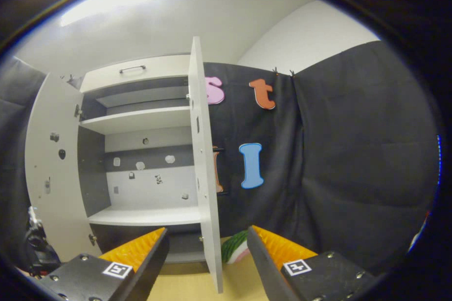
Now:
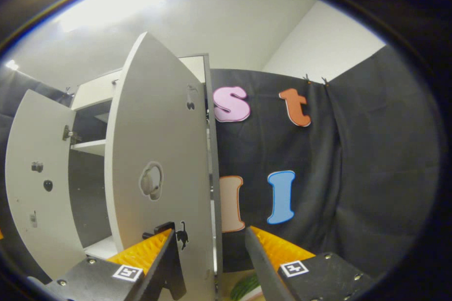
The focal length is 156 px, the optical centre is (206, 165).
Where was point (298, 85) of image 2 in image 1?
[268, 76]
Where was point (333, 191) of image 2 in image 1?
[297, 163]
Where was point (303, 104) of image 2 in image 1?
[269, 92]
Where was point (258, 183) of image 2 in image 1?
[231, 152]
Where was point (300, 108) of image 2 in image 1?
[266, 95]
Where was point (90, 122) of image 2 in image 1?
[92, 104]
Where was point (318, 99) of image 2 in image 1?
[283, 88]
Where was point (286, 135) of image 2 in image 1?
[254, 115]
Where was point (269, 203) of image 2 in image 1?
[241, 169]
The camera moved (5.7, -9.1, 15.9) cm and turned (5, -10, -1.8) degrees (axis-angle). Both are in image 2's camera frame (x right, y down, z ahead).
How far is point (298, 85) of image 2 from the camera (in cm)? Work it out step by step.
Same point in image 1: (268, 76)
Lens distortion: too large to triangulate
Estimated depth ~ 73.7 cm
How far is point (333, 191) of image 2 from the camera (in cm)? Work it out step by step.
Same point in image 1: (297, 163)
Lens distortion: too large to triangulate
Estimated depth ~ 68.7 cm
